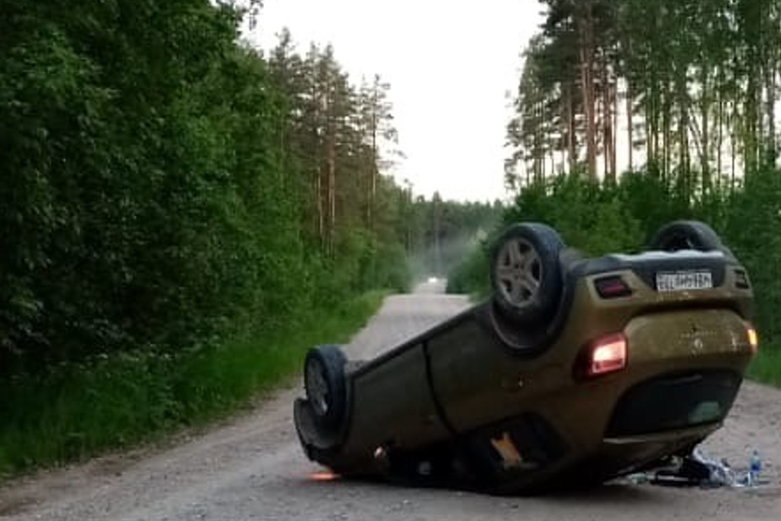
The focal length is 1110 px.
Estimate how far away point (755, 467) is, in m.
9.023
